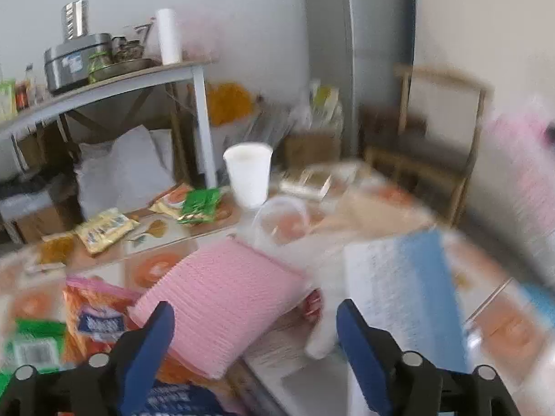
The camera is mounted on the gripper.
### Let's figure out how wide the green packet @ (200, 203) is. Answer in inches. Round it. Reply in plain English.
Width-wise, the green packet @ (200, 203) comes in at 2 in.

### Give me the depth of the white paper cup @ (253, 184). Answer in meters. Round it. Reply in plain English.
From where the picture was taken, the white paper cup @ (253, 184) is about 0.41 m away.

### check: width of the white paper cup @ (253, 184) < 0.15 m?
yes

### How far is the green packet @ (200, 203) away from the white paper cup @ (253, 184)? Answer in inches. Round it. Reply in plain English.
A string stretched from the green packet @ (200, 203) to the white paper cup @ (253, 184) would measure 3 in.

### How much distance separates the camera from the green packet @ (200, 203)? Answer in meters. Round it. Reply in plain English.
The green packet @ (200, 203) sits 0.39 m from the camera.

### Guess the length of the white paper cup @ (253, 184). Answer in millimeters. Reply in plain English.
End to end, the white paper cup @ (253, 184) spans about 104 mm.

